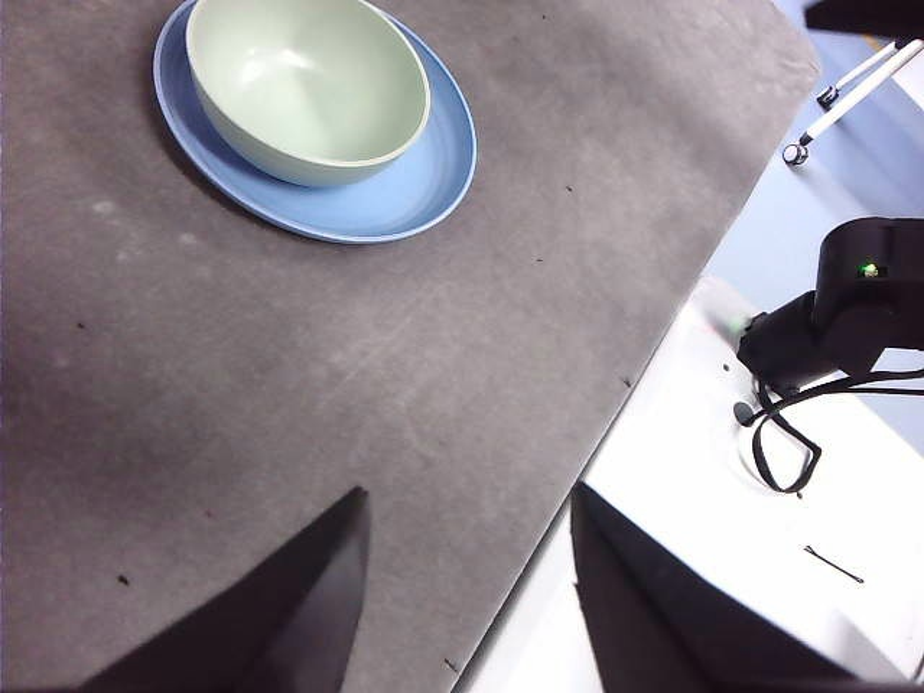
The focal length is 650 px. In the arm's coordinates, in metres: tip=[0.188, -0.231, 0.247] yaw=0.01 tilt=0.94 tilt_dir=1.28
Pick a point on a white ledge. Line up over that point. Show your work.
White ledge: pixel (679, 477)
Where the gripper would land: (292, 640)
Gap right in the picture: about 0.246 m
Gap up in the picture: about 0.110 m
Picture right, in the arm's axes = (cos(yaw), sin(yaw)) = (cos(0.01), sin(0.01)) = (1.000, 0.010)
Picture up, in the arm's axes = (-sin(yaw), cos(yaw)) = (-0.010, 1.000)
Move = gap right * picture right + gap up * picture up = 0.246 * (1.000, 0.010) + 0.110 * (-0.010, 1.000) = (0.245, 0.112) m
Goal = tip + move = (0.188, -0.231) + (0.245, 0.112) = (0.433, -0.119) m
Length of the move = sqrt(0.245^2 + 0.112^2) = 0.269 m
Lined up already (within 0.02 m)? 0.269 >= 0.02, so no
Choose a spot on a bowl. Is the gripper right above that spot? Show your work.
Bowl: pixel (302, 80)
Where the gripper would land: (292, 640)
Gap right in the picture: about -0.041 m
Gap up in the picture: about 0.337 m
Picture right, in the arm's axes = (cos(yaw), sin(yaw)) = (cos(0.01), sin(0.01)) = (1.000, 0.010)
Picture up, in the arm's axes = (-sin(yaw), cos(yaw)) = (-0.010, 1.000)
Move = gap right * picture right + gap up * picture up = -0.041 * (1.000, 0.010) + 0.337 * (-0.010, 1.000) = (-0.044, 0.337) m
Goal = tip + move = (0.188, -0.231) + (-0.044, 0.337) = (0.144, 0.106) m
Length of the move = sqrt((-0.044)^2 + 0.337^2) = 0.340 m
Lined up (within 0.02 m)? 0.340 >= 0.02, so no
